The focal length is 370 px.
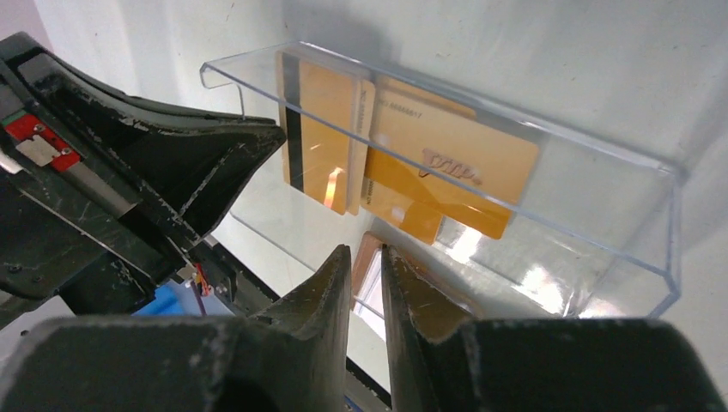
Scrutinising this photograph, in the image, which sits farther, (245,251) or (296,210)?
(245,251)

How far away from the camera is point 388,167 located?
0.682 ft

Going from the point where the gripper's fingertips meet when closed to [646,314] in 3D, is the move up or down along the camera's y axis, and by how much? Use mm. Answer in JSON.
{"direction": "down", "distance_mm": 31}

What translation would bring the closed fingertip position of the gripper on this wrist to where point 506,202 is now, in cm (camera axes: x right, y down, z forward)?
(6.7, -2.0, 2.7)

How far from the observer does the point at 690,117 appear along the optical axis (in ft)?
0.398

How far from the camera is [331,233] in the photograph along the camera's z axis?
0.282 meters

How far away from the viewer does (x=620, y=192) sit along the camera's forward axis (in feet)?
0.477

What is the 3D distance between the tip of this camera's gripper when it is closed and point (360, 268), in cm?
12.4

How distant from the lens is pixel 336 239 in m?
0.283

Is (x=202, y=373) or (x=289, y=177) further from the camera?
(x=289, y=177)

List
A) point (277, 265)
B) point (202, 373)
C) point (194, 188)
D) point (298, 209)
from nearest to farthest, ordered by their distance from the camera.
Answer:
point (202, 373) → point (194, 188) → point (298, 209) → point (277, 265)

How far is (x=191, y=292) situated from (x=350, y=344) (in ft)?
1.200

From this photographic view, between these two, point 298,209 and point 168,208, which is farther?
point 298,209

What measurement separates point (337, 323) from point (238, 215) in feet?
1.027

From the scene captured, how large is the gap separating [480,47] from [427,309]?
0.383 feet

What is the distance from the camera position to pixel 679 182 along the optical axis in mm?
132

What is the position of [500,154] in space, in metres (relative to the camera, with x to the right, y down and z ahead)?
(0.061, -0.025, 0.168)

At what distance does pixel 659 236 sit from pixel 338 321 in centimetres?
13.8

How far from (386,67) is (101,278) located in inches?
6.91

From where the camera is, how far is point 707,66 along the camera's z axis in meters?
0.113

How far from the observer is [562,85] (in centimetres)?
13.9

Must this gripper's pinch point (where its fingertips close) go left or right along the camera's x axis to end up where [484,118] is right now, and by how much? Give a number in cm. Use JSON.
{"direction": "right", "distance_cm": 5.3}

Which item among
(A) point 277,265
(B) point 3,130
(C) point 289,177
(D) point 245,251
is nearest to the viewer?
(B) point 3,130

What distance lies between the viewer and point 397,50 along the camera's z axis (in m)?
0.174

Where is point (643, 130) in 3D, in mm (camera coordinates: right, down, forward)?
(99, -28, 131)

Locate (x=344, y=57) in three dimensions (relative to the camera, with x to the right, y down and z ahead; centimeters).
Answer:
(-1.2, -7.9, 19.5)

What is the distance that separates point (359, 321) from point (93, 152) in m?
0.243
